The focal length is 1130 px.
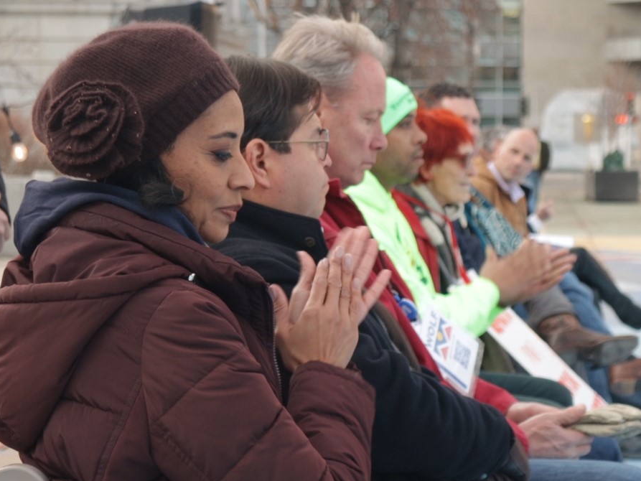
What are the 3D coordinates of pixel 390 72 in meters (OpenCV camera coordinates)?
(1.36, -3.26, 21.88)

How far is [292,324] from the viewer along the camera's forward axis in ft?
6.30

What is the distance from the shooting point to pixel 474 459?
2.33 meters

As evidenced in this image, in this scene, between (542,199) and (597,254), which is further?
(542,199)

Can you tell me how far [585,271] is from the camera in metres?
6.34

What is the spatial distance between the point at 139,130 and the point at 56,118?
0.13 meters

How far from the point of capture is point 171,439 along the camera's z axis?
1.53m

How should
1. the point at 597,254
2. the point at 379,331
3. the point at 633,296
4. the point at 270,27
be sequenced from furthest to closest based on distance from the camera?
the point at 270,27, the point at 597,254, the point at 633,296, the point at 379,331

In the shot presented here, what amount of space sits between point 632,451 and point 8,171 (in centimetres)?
1062

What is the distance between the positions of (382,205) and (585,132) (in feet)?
175

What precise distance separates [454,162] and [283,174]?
2464 mm

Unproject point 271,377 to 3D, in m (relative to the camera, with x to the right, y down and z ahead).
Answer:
(-0.08, 0.21, 1.76)

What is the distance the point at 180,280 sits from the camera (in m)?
1.63

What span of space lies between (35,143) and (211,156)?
11.9 m

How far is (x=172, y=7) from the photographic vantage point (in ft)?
21.2

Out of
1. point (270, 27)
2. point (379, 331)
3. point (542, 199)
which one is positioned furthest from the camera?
point (542, 199)

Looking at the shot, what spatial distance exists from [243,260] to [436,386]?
488 millimetres

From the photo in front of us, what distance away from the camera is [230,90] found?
182cm

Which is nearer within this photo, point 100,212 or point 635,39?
point 100,212

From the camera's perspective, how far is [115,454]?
1542 mm

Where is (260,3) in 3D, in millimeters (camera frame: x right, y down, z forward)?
(-1235, -4871, 23367)

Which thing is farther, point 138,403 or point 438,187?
point 438,187

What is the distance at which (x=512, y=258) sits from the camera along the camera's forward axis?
3810 mm
